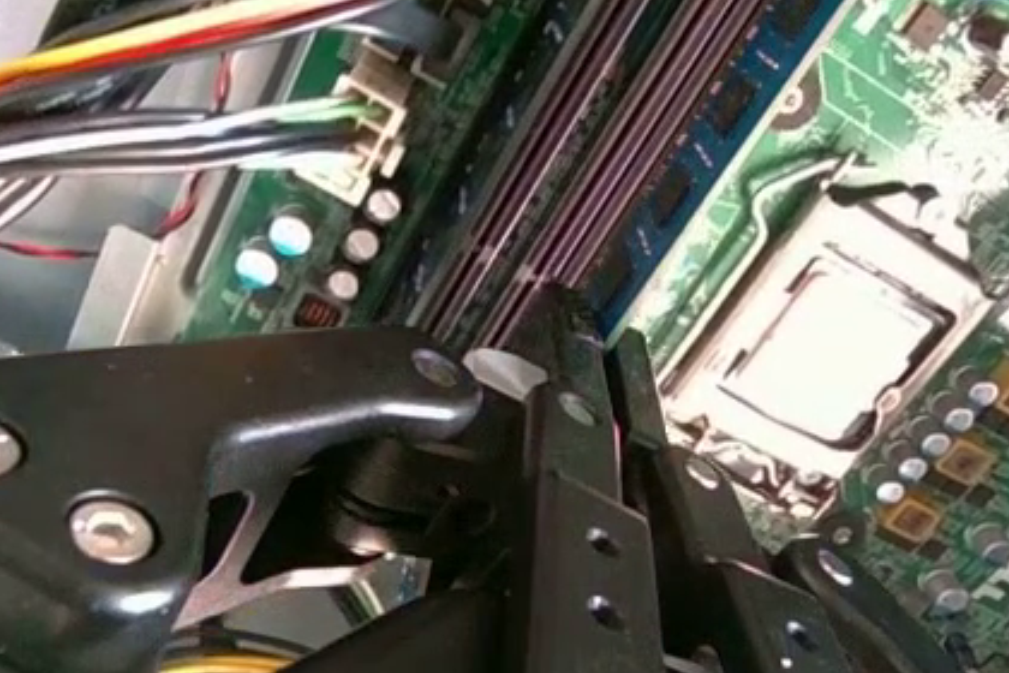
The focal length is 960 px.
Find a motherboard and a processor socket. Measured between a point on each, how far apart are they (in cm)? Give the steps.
Motherboard: at (921, 183), depth ≈ 18.2 cm
Processor socket: at (851, 316), depth ≈ 19.2 cm
Difference in the image plane ≈ 2.6 cm
Depth difference = 19.2 - 18.2 = 1.0 cm
Straight-line distance = √(difference in the image plane² + depth difference²) = √(2.6² + 1.0²) = 2.8 cm
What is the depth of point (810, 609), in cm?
10.2
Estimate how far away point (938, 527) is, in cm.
22.6
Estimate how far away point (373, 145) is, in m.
0.154
